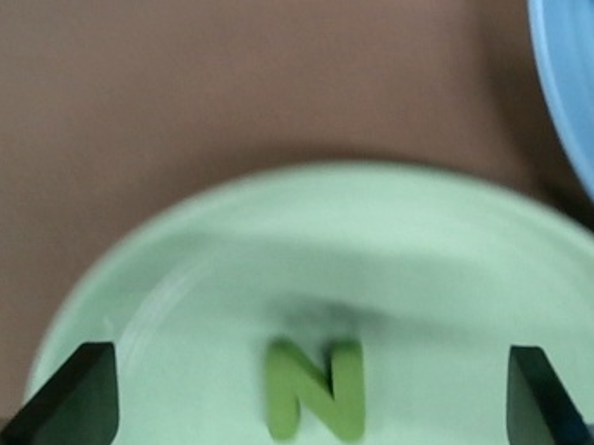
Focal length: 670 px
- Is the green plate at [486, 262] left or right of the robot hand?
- right
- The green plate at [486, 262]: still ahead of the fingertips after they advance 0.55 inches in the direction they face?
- yes
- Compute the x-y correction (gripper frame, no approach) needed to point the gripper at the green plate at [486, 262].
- right 1.9 inches; up 0.9 inches
